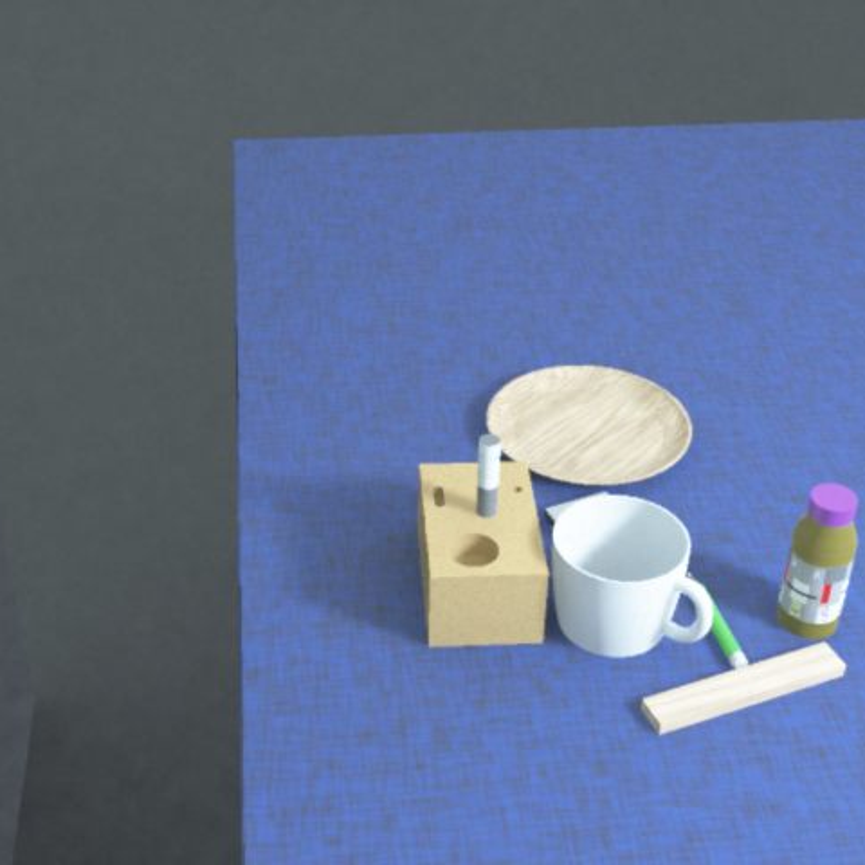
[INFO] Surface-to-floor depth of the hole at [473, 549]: 1.9 cm
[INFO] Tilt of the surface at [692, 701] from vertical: 89°
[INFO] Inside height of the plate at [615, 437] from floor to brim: 0.9 cm
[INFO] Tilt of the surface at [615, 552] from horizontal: 82°
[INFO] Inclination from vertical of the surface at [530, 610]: 0°
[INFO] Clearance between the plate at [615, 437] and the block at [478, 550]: 5.4 cm
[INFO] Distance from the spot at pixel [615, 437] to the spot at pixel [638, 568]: 17.9 cm
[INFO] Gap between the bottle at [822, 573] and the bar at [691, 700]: 1.2 cm
